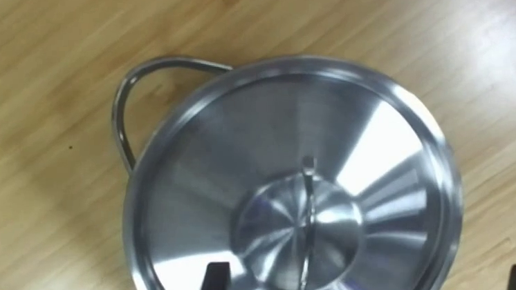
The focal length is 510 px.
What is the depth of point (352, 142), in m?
0.173
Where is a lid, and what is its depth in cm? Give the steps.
Position in the image: (295, 183)
Opposite edges: (147, 147), (450, 263)
Span in pixels = sqrt((450 - 147)^2 + (263 - 147)^2) = 324 px
Actual span ≈ 11.6 cm
Distance from the camera = focal length * actual span / span in pixels = 510 * 11.6 / 324 = 18.3 cm
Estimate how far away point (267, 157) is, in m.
0.173
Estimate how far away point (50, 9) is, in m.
0.197
